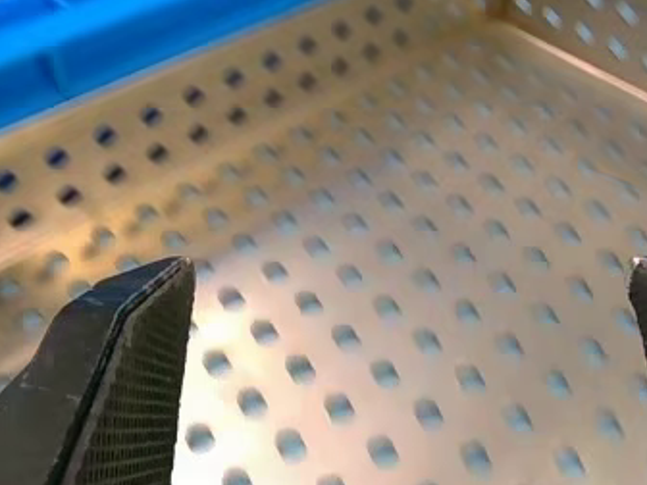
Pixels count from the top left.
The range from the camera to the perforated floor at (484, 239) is 8.6 in.
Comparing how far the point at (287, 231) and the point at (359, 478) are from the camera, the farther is the point at (287, 231).
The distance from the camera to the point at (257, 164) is 9.6 in.
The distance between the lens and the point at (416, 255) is 8.5 in.
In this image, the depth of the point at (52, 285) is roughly 8.2 in.
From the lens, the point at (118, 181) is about 8.9 in away.
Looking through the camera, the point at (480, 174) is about 9.4 in away.
